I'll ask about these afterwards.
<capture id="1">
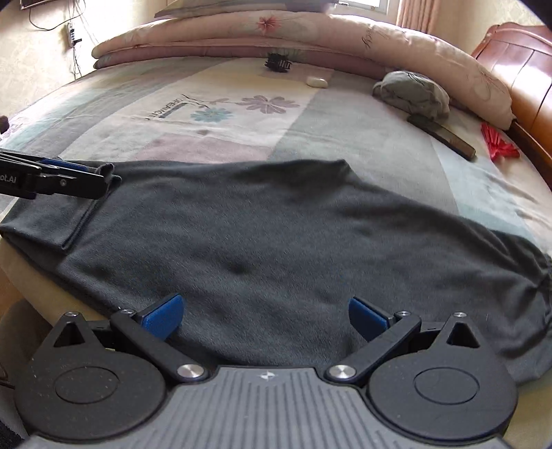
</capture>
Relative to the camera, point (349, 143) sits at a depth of 32.8 cm.
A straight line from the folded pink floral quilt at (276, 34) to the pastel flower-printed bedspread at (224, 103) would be 49.0 cm long.
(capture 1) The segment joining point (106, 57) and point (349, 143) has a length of 138.0 cm.
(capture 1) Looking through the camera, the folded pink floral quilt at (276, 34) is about 65.2 cm away.
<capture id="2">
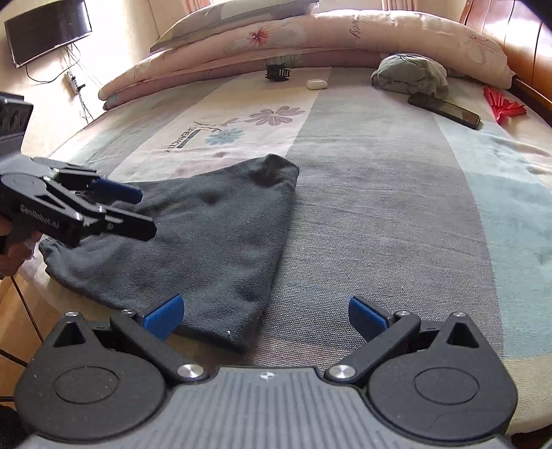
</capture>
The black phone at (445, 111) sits 37.2 cm from the camera.
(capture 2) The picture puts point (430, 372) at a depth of 4.7 cm.
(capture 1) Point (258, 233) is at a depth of 20.1 cm.
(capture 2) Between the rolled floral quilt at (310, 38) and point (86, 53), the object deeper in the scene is point (86, 53).
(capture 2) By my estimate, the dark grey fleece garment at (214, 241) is 22.5 cm from the camera.
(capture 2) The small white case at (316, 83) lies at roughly 53.2 cm from the camera.
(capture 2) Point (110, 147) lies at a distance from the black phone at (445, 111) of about 79.9 cm.
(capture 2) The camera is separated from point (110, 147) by 56.9 cm.
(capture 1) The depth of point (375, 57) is 60.2 cm.
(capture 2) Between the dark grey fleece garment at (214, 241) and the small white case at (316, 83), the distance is 51.0 cm.
